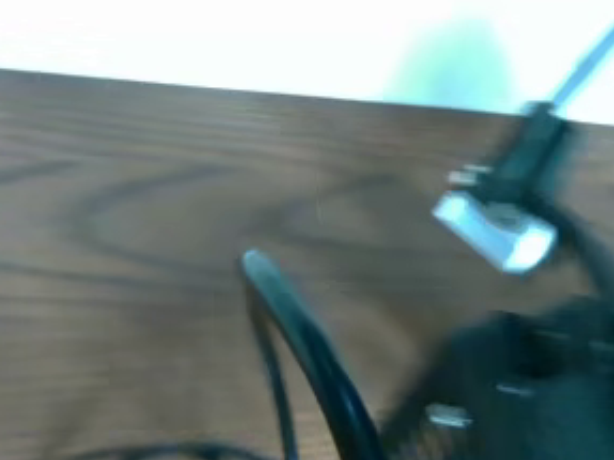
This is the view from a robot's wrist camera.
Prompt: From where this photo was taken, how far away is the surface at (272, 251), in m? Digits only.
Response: 0.43

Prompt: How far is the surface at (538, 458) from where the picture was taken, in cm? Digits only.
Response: 16

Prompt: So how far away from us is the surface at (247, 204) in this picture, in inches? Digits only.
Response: 17

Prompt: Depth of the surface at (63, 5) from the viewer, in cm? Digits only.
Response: 40

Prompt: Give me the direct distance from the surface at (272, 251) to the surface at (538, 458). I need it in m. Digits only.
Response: 0.28

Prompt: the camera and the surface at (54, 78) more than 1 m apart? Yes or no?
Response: No

